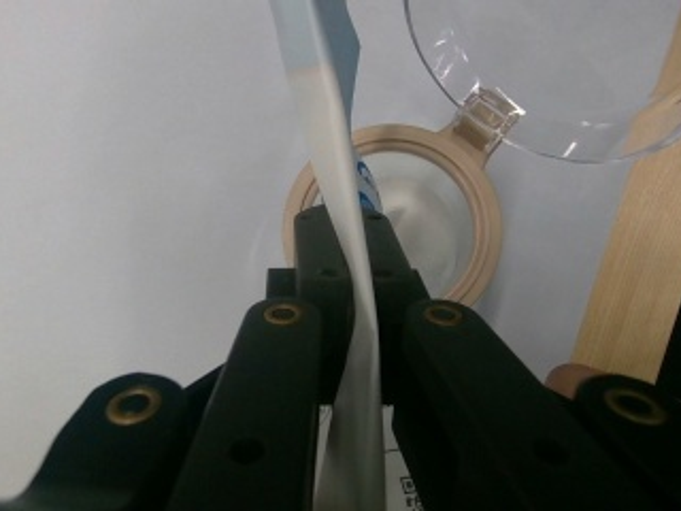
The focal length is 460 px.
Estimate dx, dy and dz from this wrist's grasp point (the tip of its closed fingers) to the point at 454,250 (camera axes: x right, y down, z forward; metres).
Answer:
(0.060, -0.005, 0.145)

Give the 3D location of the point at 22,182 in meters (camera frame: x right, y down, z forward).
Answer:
(-0.207, -0.048, 0.285)

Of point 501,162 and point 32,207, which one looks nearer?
point 501,162

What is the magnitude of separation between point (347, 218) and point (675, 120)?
0.079 meters

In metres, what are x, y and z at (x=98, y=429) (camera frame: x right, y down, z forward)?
(-0.030, 0.022, 0.055)

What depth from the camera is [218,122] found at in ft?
0.904

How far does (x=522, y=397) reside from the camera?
0.062 meters

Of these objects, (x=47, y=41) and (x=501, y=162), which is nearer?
(x=501, y=162)

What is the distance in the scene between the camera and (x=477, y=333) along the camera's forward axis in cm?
7.6

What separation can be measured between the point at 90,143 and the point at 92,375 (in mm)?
146

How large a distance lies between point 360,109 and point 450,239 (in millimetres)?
90

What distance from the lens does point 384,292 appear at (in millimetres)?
92

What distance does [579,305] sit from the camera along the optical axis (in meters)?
0.253

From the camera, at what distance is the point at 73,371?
0.893ft

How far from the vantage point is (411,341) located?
0.075 m

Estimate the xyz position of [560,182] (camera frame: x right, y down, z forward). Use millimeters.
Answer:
(119, -40, 259)

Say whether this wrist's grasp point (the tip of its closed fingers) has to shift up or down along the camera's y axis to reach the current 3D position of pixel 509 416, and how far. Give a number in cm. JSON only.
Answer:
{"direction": "down", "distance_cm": 1.8}

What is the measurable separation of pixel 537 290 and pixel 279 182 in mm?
154

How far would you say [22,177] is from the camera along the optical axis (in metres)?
0.285

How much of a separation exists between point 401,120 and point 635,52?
129 millimetres

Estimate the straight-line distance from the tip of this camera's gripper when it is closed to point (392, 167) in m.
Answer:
0.162

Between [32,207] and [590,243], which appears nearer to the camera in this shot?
[590,243]

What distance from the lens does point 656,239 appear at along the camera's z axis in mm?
267

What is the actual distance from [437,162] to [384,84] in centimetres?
11.8

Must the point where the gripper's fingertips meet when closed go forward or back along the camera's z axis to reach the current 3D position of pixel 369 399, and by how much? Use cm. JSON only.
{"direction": "back", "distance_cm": 2.6}
